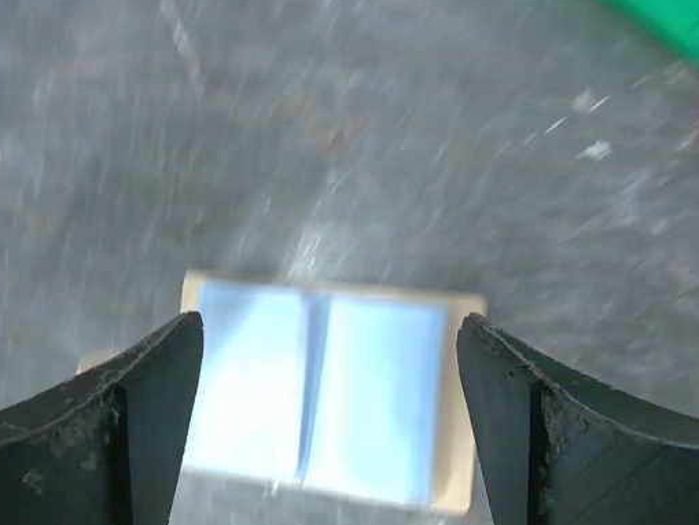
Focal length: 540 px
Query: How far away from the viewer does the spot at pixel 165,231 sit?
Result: 29.9 centimeters
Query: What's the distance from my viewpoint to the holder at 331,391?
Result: 26.7 centimeters
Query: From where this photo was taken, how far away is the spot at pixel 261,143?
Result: 29.2 centimeters
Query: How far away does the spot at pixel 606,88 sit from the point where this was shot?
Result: 26.1 centimeters
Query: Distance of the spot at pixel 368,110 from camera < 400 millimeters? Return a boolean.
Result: true
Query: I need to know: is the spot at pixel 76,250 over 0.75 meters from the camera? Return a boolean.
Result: false
